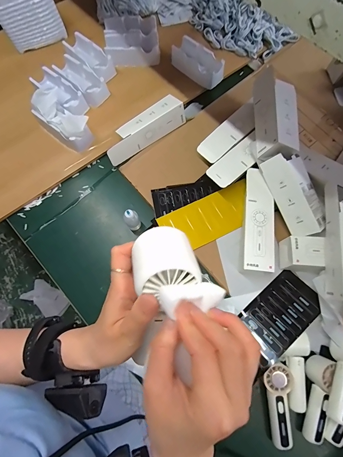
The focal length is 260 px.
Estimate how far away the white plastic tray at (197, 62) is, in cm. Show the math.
Endpoints: (172, 45), (221, 81)
Actual size: about 18.3 cm
Size in the image = sqrt((221 - 172)^2 + (81 - 45)^2) = 61 px
Depth = focal length * actual size / size in the image = 260 * 18.3 / 61 = 78.0 cm
